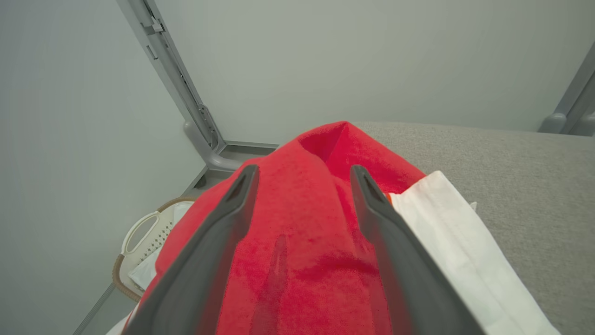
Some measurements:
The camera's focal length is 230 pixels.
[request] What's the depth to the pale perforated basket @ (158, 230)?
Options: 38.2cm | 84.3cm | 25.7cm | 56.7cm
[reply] 56.7cm
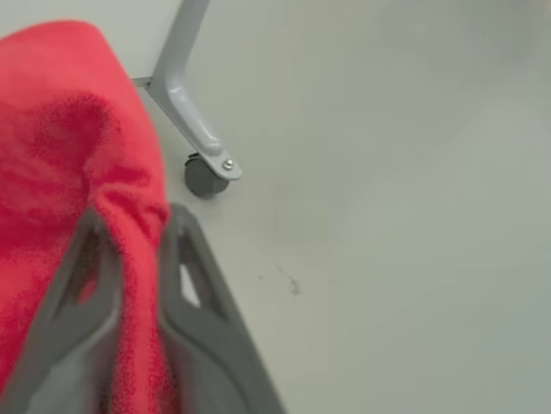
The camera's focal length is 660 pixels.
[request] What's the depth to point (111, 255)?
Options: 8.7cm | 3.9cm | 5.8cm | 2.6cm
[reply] 8.7cm
